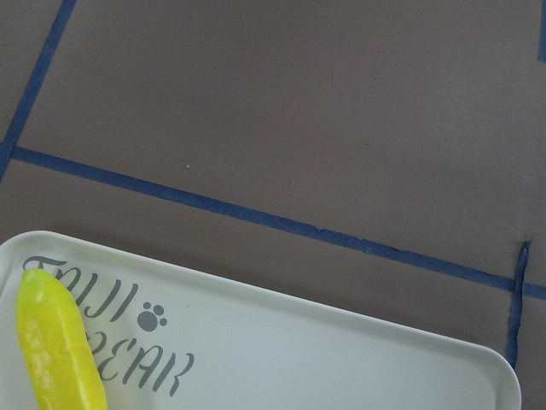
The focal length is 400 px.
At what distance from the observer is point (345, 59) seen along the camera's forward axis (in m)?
0.335

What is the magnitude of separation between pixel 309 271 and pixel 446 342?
11.3cm

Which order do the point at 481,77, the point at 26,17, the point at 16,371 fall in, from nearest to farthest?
1. the point at 16,371
2. the point at 26,17
3. the point at 481,77

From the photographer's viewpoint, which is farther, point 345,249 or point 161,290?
point 345,249

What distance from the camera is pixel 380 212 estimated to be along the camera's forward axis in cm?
31.2

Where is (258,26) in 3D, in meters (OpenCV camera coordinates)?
(-0.012, -0.151, 0.331)

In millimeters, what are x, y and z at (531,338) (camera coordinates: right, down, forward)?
(200, 102, 307)

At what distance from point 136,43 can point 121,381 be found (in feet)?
0.829

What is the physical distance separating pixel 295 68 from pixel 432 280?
202mm

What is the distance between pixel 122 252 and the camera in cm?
27.4

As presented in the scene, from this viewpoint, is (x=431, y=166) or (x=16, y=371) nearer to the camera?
(x=16, y=371)

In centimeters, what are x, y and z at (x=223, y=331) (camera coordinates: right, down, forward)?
(-3.5, 8.8, 28.0)

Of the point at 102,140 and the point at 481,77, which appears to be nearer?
the point at 102,140

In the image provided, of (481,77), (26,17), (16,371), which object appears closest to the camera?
(16,371)

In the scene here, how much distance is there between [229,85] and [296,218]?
0.390 feet

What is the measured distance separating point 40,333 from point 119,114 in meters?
0.162

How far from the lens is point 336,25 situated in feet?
1.115

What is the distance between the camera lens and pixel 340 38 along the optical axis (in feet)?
1.109

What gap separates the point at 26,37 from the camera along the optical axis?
1.005ft

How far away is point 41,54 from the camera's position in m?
0.305

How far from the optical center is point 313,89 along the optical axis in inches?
12.83

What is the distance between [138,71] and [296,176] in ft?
0.488

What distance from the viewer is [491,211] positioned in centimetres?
32.3
